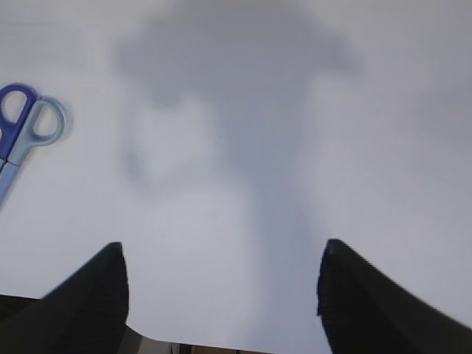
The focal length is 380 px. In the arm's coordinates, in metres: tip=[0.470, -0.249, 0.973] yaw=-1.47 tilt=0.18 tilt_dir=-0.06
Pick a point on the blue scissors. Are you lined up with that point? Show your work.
Blue scissors: at (19, 136)
Going straight down, the gripper lands at: (210, 146)
Gap right in the picture ≈ -0.140 m
Gap up in the picture ≈ 0.010 m
Picture right, in the arm's axes = (cos(yaw), sin(yaw)) = (cos(-1.47), sin(-1.47)) = (0.101, -0.995)
Picture up, in the arm's axes = (-sin(yaw), cos(yaw)) = (0.995, 0.101)
Move = gap right * picture right + gap up * picture up = -0.140 * (0.101, -0.995) + 0.010 * (0.995, 0.101) = (-0.004, 0.140) m
New position = tip + move = (0.470, -0.249) + (-0.004, 0.140) = (0.466, -0.109) m
Length of the move = sqrt((-0.004)^2 + 0.140^2) = 0.140 m
Lined up (within 0.02 m)? 0.140 >= 0.02, so no
